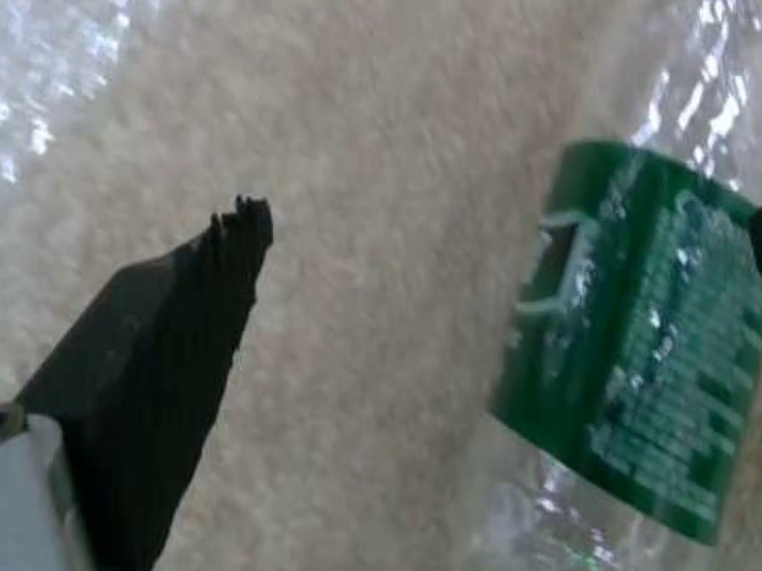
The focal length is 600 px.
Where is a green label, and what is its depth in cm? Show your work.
Pixel: (642, 316)
Opposite edges: (517, 304), (758, 368)
Size in the image = √((758 − 517)² + (368 − 304)²) = 249 px
Real size ≈ 5.4 cm
Distance = focal length × real size ÷ size in the image = 600 × 5.4 ÷ 249 = 13.0 cm
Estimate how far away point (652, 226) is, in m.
0.128
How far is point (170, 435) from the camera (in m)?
0.087
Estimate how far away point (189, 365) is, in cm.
9.3
